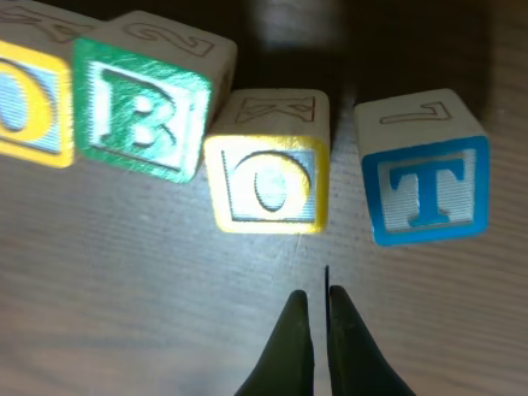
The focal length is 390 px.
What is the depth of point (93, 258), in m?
0.160
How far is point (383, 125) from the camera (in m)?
0.104
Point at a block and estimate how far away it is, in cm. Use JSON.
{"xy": [422, 141], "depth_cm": 9.3}
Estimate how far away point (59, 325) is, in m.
0.185
